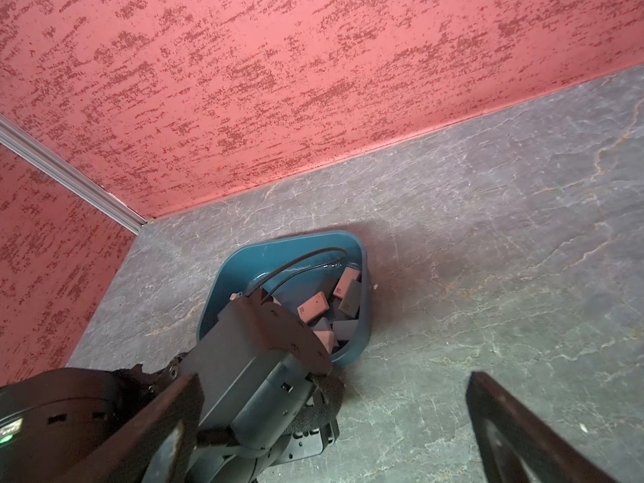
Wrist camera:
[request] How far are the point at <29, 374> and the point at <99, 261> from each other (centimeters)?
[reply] 25.6 cm
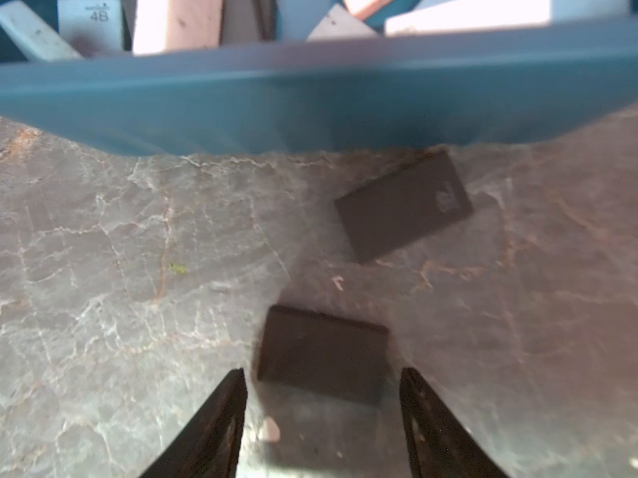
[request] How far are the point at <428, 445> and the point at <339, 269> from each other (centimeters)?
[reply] 5.7 cm
